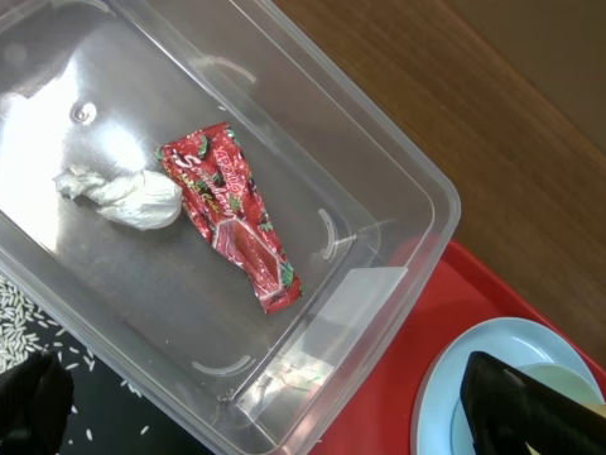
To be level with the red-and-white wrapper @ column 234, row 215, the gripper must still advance 7 inches.
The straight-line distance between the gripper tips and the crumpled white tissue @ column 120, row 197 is 7 inches.
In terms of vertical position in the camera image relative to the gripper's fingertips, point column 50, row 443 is further down.
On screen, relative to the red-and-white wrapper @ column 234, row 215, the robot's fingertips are lower.
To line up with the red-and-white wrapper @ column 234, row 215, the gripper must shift left.
